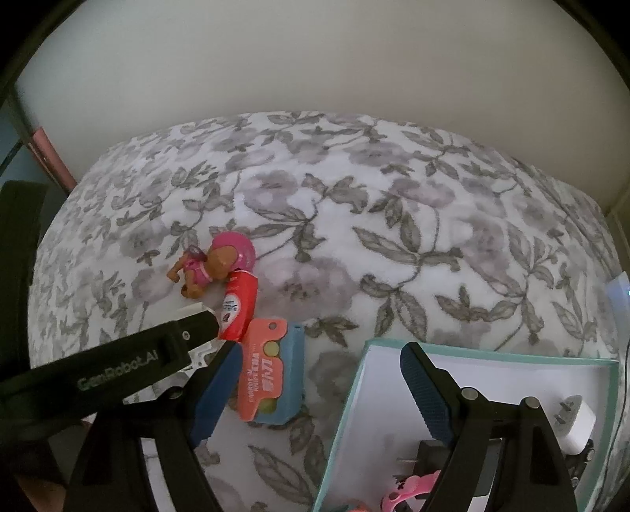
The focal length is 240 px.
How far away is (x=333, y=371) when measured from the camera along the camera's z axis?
0.514ft

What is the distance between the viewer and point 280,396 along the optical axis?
137 millimetres

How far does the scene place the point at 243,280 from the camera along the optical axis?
172 mm

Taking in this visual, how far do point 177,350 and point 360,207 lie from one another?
0.184 meters

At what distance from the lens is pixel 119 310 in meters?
0.194

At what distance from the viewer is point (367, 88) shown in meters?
0.284

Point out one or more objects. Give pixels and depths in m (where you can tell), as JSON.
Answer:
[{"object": "box", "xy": [491, 357], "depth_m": 0.124}, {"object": "white plug", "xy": [573, 423]}]

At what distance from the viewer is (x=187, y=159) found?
0.987 ft

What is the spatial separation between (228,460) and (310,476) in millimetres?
60

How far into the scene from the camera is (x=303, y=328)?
16.5cm

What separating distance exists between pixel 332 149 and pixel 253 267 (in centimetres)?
17.4

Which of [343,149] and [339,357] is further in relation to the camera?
[343,149]

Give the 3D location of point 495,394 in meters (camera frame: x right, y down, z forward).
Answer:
(0.130, 0.087, 0.128)

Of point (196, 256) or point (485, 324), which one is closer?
point (485, 324)

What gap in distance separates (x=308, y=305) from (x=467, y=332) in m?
0.124

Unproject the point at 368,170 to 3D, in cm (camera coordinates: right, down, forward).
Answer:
(5.2, -11.4, 23.9)

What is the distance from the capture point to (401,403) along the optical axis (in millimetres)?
139

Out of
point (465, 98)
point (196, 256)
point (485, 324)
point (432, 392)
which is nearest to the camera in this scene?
point (432, 392)
